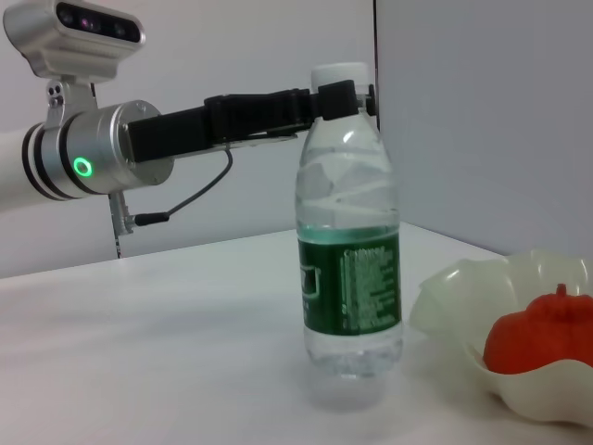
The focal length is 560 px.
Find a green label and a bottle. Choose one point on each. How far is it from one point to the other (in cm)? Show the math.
Green label: pixel (348, 280), depth ≈ 30.3 cm
Bottle: pixel (346, 194), depth ≈ 29.7 cm
Offset in the image plane ≈ 4.6 cm
Depth offset = 30.3 − 29.7 = 0.6 cm
Straight-line distance = √(offset in the image plane² + depth offset²) = √(4.6² + 0.6²) = 4.6 cm
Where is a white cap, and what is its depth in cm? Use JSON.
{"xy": [324, 74], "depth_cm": 30.3}
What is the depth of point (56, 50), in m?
0.344
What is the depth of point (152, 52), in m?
0.726
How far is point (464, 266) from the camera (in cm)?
46.3
